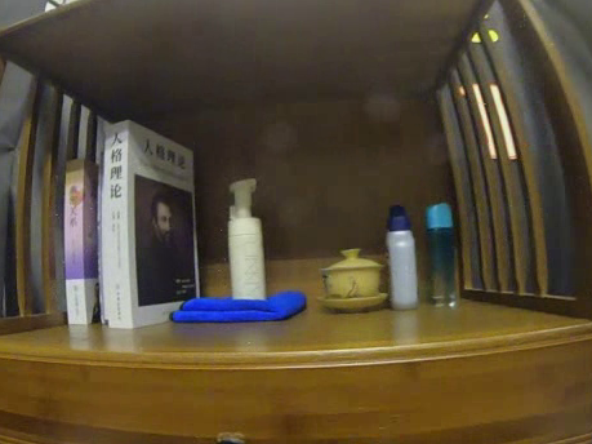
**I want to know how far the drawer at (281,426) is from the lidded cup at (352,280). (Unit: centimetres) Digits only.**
27.8

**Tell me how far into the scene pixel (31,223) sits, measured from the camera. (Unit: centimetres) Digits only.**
45.5

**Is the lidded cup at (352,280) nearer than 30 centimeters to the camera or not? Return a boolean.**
false

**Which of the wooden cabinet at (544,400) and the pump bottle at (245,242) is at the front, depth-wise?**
wooden cabinet

